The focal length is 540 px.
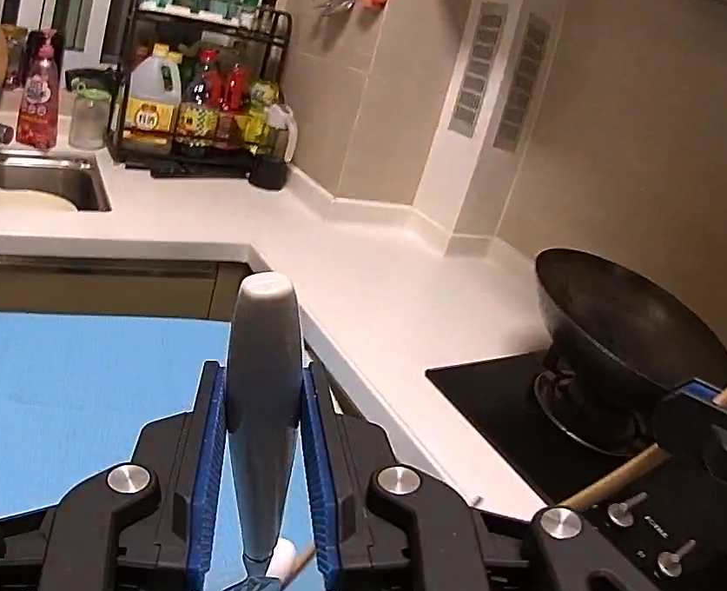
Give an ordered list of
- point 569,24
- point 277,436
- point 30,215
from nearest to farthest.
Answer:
point 277,436 → point 30,215 → point 569,24

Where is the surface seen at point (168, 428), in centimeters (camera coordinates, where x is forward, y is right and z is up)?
(9.4, -3.6, -2.6)

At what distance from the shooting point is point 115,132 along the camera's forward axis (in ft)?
3.52

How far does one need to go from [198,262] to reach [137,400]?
37.9 cm

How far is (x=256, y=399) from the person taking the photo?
0.11 meters

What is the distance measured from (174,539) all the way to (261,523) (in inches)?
3.11

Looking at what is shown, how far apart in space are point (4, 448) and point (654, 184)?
107.3 centimetres

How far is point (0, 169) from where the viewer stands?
942 mm

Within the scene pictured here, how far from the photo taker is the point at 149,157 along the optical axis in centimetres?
111.5

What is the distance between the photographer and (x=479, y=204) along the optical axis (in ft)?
3.75

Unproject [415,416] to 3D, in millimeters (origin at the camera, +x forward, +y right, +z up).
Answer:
(621, 64, -143)

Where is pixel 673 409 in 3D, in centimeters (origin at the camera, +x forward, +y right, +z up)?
(13.7, 9.3, -3.5)

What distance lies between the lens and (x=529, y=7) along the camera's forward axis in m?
0.95

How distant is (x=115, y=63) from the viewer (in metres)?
1.19

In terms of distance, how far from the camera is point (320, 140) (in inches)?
45.09

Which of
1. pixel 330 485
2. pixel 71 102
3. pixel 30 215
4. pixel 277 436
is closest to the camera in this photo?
pixel 330 485

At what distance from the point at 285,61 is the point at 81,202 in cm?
63.0

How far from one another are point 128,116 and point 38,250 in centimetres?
47.7

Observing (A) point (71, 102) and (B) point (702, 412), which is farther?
(A) point (71, 102)

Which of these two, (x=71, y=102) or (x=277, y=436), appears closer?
(x=277, y=436)

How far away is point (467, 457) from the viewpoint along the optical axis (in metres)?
0.58

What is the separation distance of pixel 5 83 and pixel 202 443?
1253 mm
